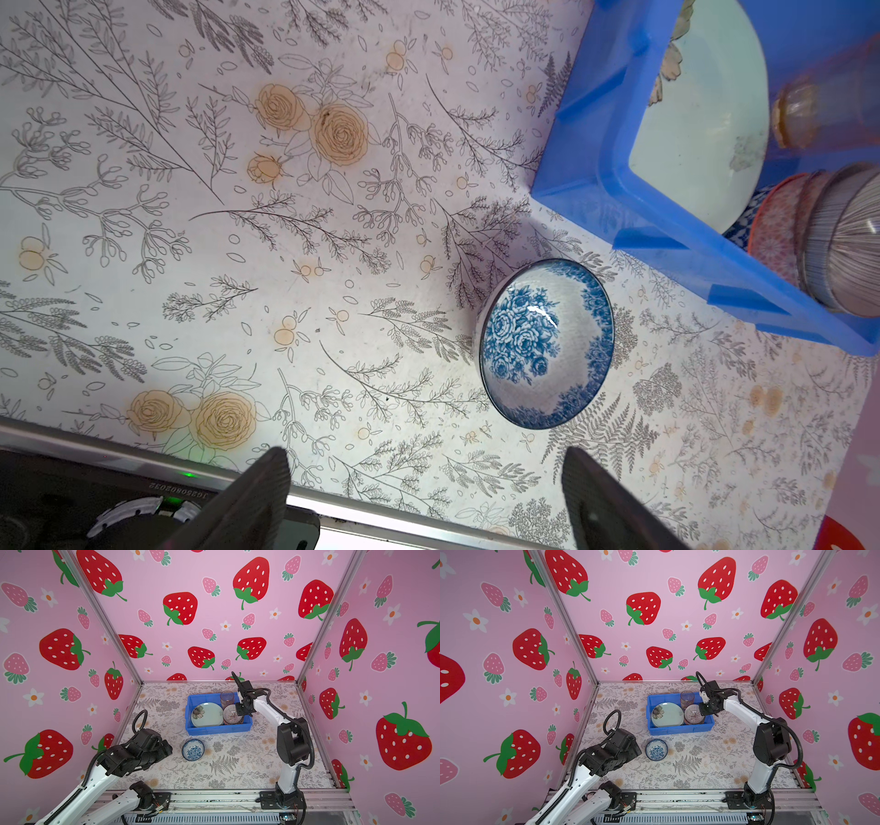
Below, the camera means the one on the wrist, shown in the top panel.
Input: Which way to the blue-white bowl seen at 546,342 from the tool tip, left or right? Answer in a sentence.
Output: For the blue-white bowl seen at 546,342, it's right.
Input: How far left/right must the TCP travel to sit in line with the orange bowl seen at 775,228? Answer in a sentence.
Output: I'd say 300mm right.
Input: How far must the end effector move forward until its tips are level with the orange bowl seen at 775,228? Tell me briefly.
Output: 191mm ahead.
